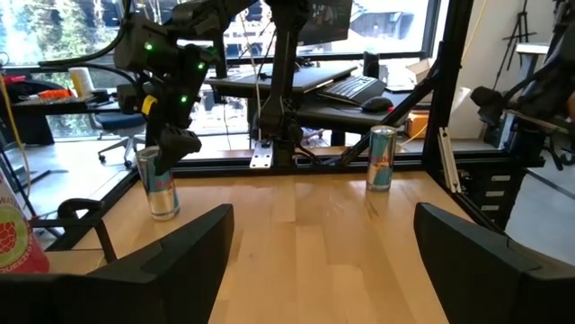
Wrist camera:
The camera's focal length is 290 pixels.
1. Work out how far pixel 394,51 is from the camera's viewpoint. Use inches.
138.5 inches
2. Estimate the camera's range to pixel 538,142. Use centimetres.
69.3 centimetres
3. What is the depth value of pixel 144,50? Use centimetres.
39.1 centimetres
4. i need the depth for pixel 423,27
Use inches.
134.5 inches
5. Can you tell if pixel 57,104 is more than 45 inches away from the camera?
yep
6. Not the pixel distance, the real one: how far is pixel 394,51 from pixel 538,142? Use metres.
3.192 metres
